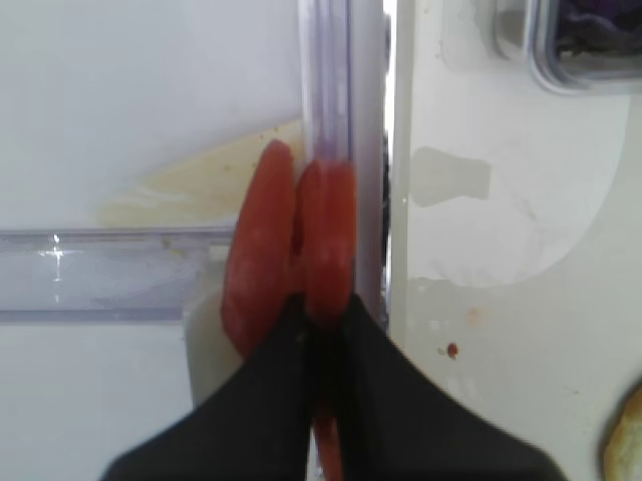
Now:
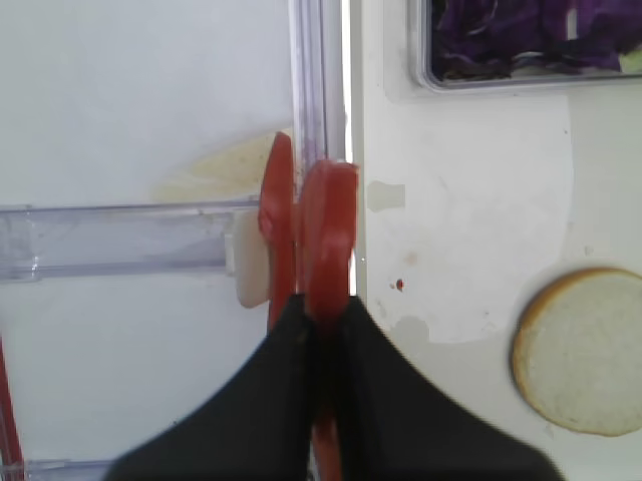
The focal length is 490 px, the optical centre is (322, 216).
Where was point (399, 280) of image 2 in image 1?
[452, 344]
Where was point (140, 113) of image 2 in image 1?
[70, 97]
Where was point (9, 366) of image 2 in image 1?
out of view
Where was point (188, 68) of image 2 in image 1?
[138, 27]
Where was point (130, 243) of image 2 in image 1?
[70, 281]
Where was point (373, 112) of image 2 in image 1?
[427, 102]
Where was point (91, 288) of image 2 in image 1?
[23, 337]
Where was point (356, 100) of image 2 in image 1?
[401, 82]
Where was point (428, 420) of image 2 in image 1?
on the gripper
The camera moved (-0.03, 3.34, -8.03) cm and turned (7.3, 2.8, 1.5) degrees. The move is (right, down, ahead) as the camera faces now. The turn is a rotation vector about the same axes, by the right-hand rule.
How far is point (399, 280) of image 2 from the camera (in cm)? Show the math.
In image 1: (452, 344)
Lens distortion: small
Without the rotation = (452, 344) rotated by (-7.3, -2.8, -1.5) degrees = (436, 408)
Shift in y = 408 - 280 = 128 px
Pixels from centre = 408 - 216 = 192 px
Depth = (focal length · move down - pixels from centre · move ahead) / shift = (490 · 3.34 - 192 · (-8.03)) / 128 = (1636.6 - (-1541.76)) / 128 = 3178.36 / 128 = 24.8 cm
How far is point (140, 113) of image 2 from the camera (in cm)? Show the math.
In image 1: (70, 97)
Lens distortion: small
Without the rotation = (70, 97) rotated by (-7.3, -2.8, -1.5) degrees = (43, 166)
Shift in x = 43 - 140 = -97 px
Pixels from centre = 43 - 322 = -279 px
Depth = (focal length · move right - pixels from centre · move ahead) / shift = (490 · (-0.03) - (-279) · (-8.03)) / (-97) = (-14.7 - 2240.37) / (-97) = -2255.07 / (-97) = 23.2 cm
